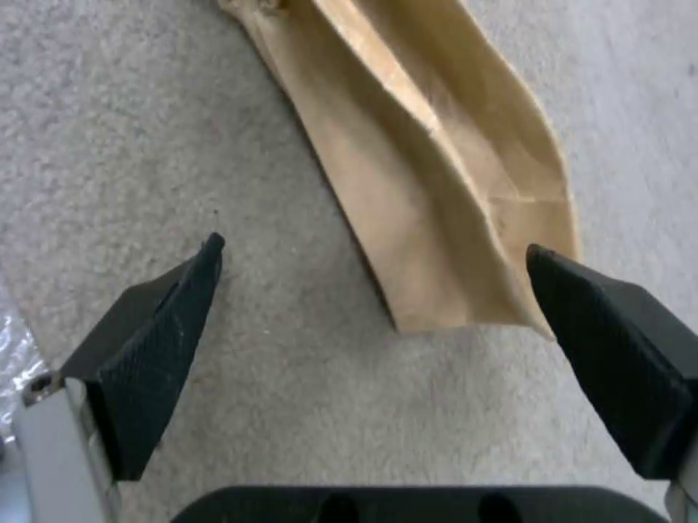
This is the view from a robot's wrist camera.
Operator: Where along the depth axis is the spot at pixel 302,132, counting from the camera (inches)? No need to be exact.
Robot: 6
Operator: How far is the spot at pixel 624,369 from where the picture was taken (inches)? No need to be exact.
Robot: 3
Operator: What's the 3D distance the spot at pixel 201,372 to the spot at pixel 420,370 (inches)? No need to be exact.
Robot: 3
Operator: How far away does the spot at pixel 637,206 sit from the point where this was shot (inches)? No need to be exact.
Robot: 9
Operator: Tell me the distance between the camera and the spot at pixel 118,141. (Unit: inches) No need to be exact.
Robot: 4
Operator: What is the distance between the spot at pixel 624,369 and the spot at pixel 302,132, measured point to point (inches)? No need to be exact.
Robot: 5
